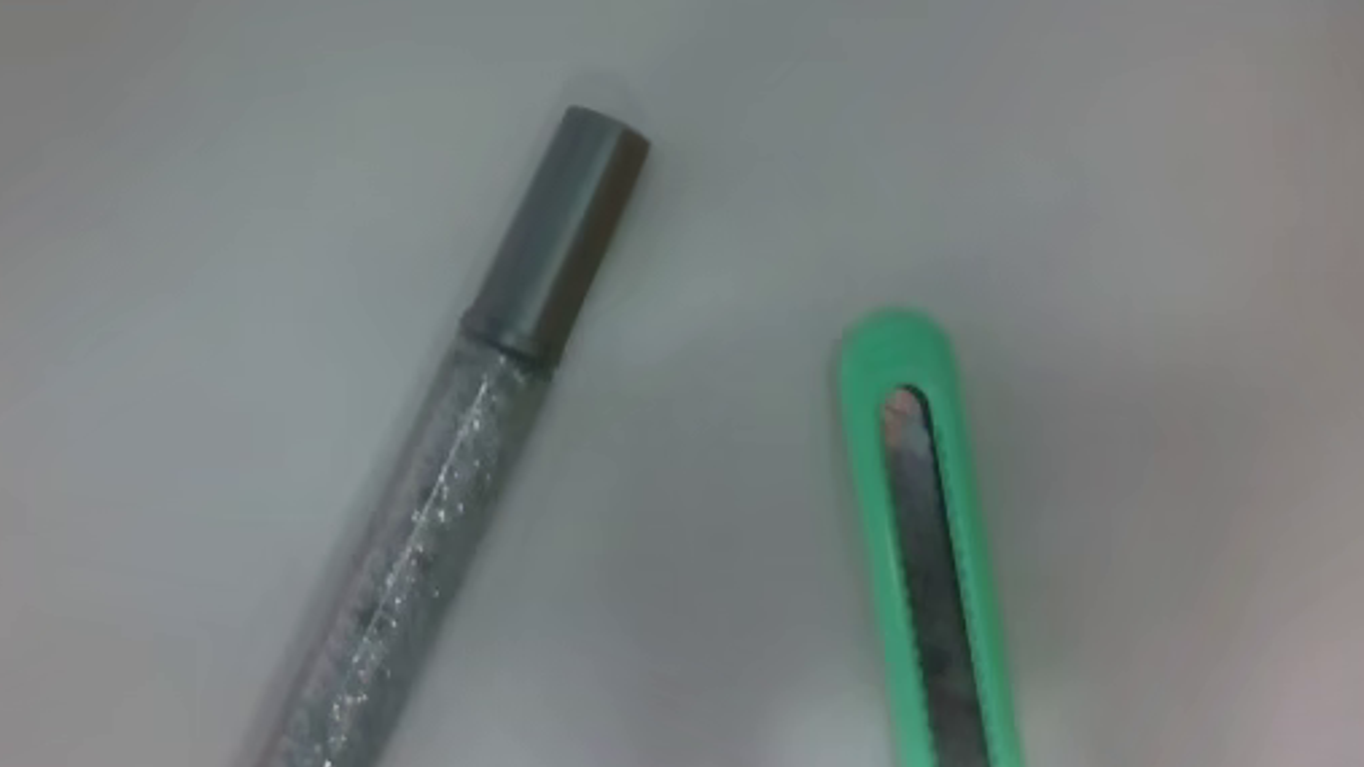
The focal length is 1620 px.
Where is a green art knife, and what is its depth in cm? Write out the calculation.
Location: (951, 709)
Edge pixels: (878, 618), (993, 600)
Apparent size = sqrt((993 - 878)^2 + (618 - 600)^2) = 116 px
Actual size ≈ 1.4 cm
Depth = focal length * actual size / apparent size = 1620 * 1.4 / 116 = 19.6 cm
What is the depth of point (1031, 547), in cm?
20.9
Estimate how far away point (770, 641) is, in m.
0.209
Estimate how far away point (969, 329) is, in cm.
21.2
